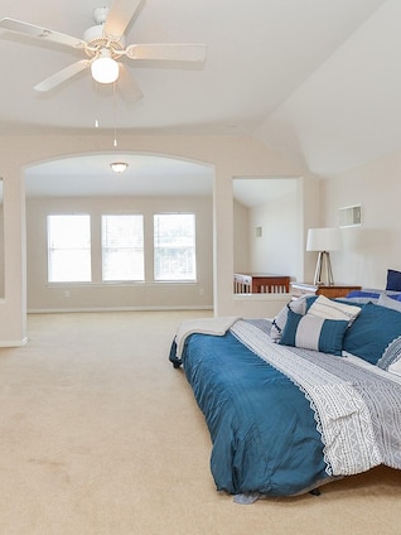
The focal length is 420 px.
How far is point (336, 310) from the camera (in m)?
2.867
